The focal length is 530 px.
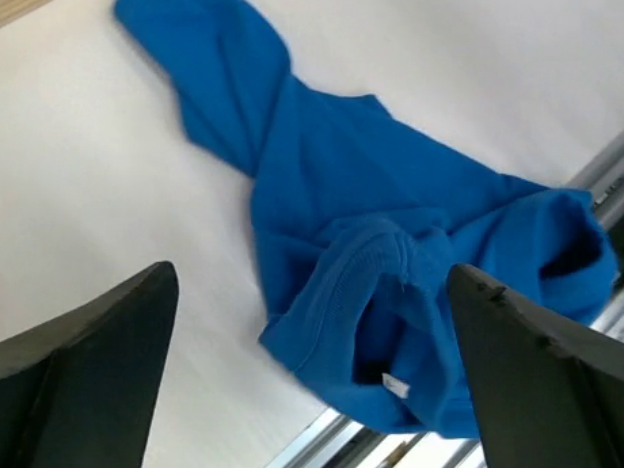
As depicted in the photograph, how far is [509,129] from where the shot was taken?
399mm

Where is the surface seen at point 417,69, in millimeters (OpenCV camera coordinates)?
(79, -124, 391)

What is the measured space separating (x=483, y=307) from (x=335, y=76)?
286mm

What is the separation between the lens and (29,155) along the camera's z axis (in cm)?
33.3

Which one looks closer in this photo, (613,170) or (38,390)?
(38,390)

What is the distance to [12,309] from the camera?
319 millimetres

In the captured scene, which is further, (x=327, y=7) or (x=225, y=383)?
(x=327, y=7)

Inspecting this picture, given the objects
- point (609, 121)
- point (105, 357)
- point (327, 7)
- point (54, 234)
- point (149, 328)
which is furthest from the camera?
point (609, 121)

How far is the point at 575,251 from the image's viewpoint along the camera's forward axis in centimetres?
35.9

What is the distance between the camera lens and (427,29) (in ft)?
1.306

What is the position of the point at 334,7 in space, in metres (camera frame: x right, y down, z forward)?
(0.017, -0.169, 0.386)

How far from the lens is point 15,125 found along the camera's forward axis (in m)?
0.333

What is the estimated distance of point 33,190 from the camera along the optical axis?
33.0 cm

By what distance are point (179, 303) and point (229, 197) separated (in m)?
0.075

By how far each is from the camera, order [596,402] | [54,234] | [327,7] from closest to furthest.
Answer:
[596,402], [54,234], [327,7]

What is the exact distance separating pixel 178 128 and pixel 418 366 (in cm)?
21.6

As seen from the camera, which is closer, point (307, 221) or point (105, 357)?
point (105, 357)

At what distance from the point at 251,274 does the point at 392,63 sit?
188 mm

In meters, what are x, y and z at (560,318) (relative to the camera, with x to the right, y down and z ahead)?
(0.050, 0.017, 0.105)

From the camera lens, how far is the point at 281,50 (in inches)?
13.64

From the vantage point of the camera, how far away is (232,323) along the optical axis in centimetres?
34.2

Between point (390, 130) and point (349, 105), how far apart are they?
0.033m

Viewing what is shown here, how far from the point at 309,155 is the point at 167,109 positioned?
10.1 centimetres
